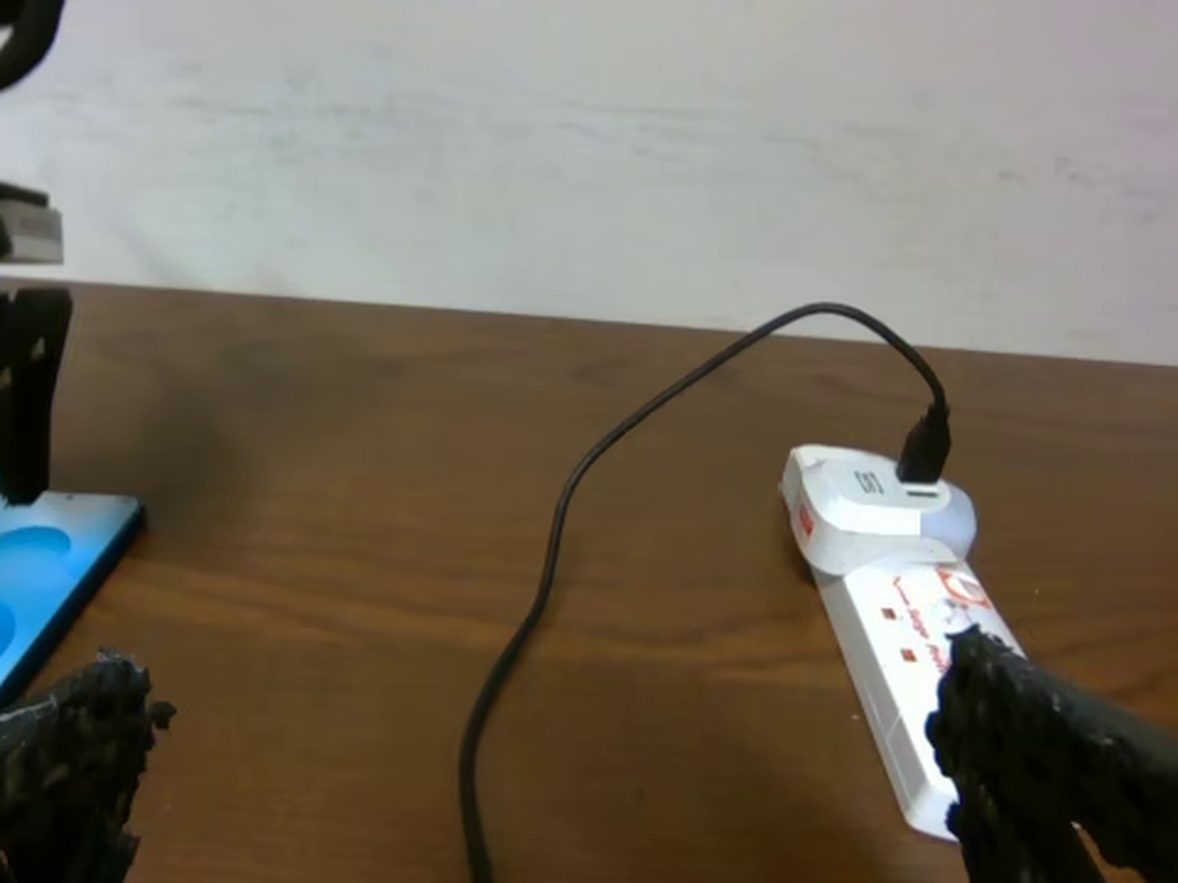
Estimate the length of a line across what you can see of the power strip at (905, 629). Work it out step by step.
Real size ≈ 6.5 cm
Opposite edges: (843, 654), (987, 598)
Apparent size = sqrt((987 - 843)^2 + (654 - 598)^2) = 155 px
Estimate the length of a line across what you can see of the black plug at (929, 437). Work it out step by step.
Real size ≈ 3.2 cm
Opposite edges: (915, 481), (940, 406)
Apparent size = sqrt((940 - 915)^2 + (481 - 406)^2) = 79 px
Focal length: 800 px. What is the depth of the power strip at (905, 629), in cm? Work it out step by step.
Distance from the camera = focal length * real size / apparent size = 800 * 6.5 / 155 = 33.5 cm
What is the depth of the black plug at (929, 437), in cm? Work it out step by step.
Distance from the camera = focal length * real size / apparent size = 800 * 3.2 / 79 = 32.4 cm
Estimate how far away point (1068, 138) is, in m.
0.520
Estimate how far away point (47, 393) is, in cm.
28.6
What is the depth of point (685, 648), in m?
0.328
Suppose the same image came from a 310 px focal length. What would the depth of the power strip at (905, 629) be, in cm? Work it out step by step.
Distance from the camera = focal length * real size / apparent size = 310 * 6.5 / 155 = 13.0 cm
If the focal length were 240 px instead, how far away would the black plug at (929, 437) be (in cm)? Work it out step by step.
Distance from the camera = focal length * real size / apparent size = 240 * 3.2 / 79 = 9.7 cm
